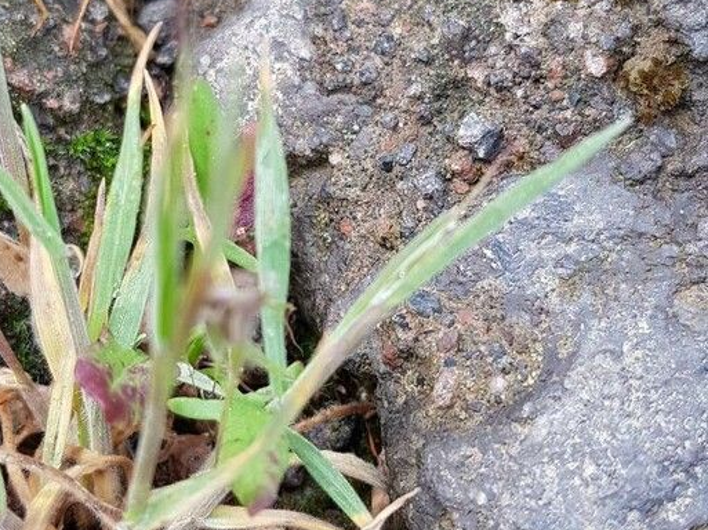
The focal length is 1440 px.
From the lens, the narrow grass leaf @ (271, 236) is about 0.220 m away.
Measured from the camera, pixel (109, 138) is 0.296 m away.
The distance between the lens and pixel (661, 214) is 0.256 m.
